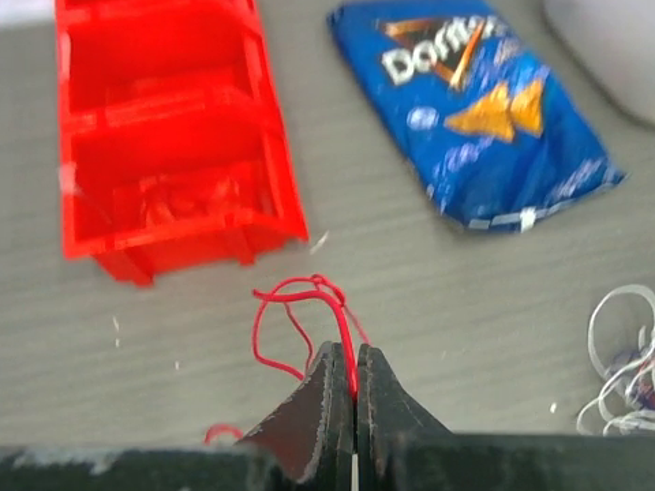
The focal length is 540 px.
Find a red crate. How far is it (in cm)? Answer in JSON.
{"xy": [176, 171], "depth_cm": 49.5}
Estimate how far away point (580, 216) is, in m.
0.49
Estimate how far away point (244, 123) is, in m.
0.46
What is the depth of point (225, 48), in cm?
52.8
